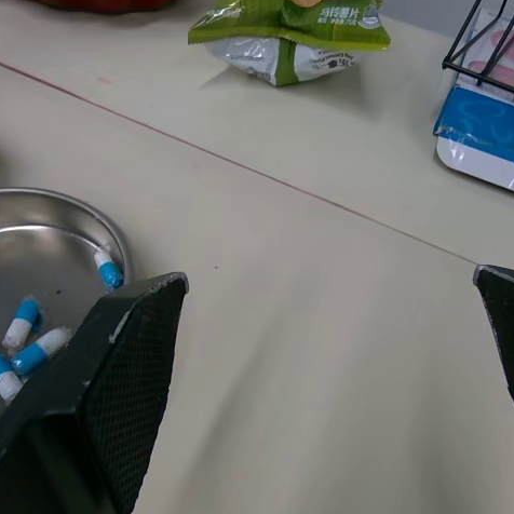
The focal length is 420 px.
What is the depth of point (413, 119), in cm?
35.2
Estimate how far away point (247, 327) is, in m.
0.188
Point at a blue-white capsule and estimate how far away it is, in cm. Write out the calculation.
Pixel: (28, 309)
Endpoints: (9, 349), (34, 299)
Apparent size = √((34 - 9)² + (349 - 299)²) = 56 px
Physical size ≈ 2.2 cm
Distance = focal length × physical size / apparent size = 420 × 2.2 / 56 = 16.5 cm
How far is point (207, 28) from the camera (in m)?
0.298
